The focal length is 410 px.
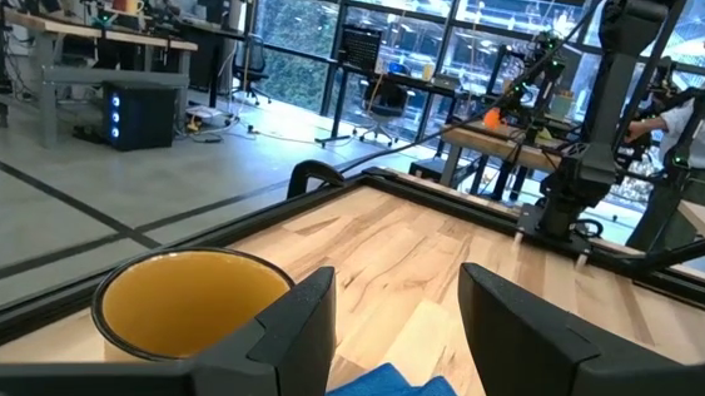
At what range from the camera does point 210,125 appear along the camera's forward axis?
4.316m

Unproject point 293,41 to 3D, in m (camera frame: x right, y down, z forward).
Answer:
(-0.721, -1.909, 5.043)

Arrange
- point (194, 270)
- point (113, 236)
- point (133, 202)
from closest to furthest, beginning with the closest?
point (194, 270) < point (113, 236) < point (133, 202)

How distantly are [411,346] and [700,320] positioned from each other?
49.2cm

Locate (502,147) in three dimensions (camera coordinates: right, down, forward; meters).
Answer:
(0.724, -0.244, 1.951)

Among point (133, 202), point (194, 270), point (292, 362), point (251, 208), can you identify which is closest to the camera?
point (292, 362)

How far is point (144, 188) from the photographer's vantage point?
8.662ft

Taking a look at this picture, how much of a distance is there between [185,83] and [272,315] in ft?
12.969

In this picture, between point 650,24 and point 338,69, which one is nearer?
point 650,24

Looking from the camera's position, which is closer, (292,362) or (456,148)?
(292,362)

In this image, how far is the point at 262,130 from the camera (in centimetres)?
459.6

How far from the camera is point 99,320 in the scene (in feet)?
0.655

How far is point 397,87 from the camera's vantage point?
4.412 m

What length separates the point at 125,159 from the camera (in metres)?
3.040

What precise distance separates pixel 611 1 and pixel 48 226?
237.5cm

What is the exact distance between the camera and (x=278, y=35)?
5111 mm

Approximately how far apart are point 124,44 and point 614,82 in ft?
11.990

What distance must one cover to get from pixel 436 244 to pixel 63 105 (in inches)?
149.95

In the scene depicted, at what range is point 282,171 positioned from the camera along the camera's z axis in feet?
11.659

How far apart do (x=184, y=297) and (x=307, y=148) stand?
13.606ft

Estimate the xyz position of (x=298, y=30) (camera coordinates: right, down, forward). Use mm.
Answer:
(-652, -2025, 4988)

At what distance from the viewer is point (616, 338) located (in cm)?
6.4

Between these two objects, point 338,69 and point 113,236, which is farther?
point 338,69
